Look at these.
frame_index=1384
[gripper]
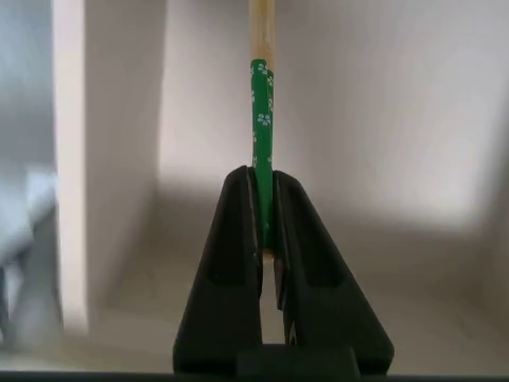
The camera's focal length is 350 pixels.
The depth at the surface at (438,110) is 12 inches.
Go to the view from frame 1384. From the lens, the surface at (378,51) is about 11 inches away.
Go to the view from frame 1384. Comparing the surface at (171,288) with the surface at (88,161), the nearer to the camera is the surface at (88,161).
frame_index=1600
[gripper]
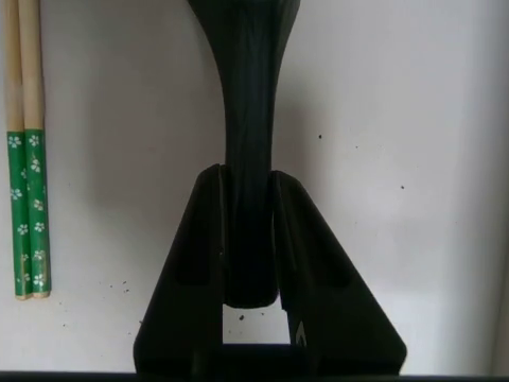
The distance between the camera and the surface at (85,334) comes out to 6 inches.
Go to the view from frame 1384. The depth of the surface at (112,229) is 9 inches.
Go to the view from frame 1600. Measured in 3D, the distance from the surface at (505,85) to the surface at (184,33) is 5 inches.
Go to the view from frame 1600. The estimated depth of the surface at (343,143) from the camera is 6 inches.
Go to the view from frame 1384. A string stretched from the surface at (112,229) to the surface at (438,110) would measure 11 inches.
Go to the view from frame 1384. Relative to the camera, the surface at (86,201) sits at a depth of 8 inches.
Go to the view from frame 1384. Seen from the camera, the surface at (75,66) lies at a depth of 7 inches.
